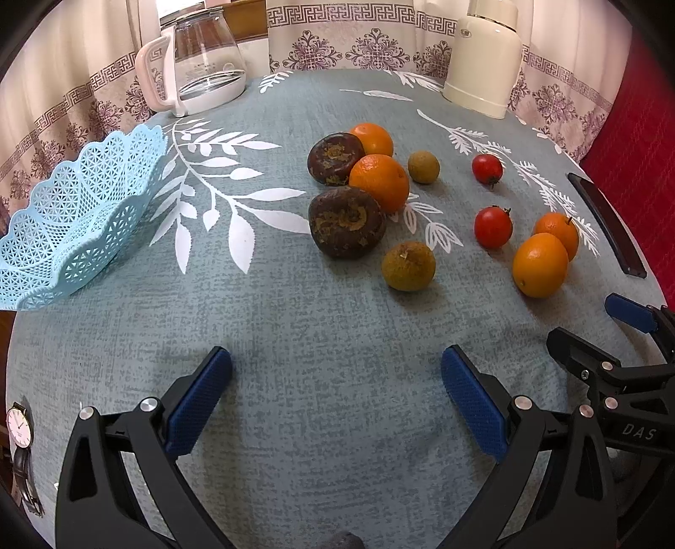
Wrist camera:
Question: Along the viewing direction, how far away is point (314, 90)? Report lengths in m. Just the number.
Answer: 0.328

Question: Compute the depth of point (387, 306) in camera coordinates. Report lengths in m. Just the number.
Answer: 0.127

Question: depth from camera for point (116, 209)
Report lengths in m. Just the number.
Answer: 0.099

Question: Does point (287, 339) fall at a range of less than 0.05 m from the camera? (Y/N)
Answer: N

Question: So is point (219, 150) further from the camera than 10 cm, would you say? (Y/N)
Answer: Y

